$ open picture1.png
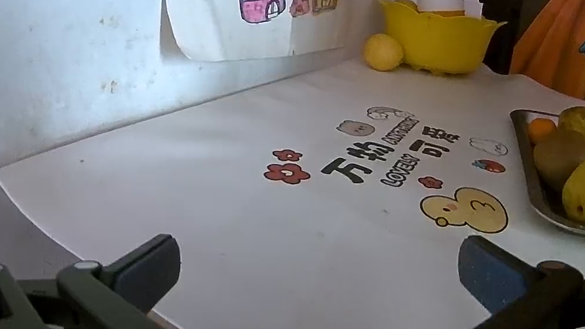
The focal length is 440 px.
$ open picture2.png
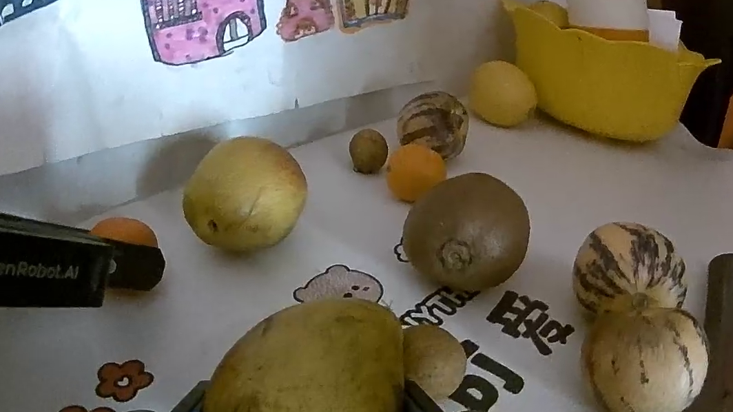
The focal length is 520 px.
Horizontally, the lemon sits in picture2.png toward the right.
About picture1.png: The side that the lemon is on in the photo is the right.
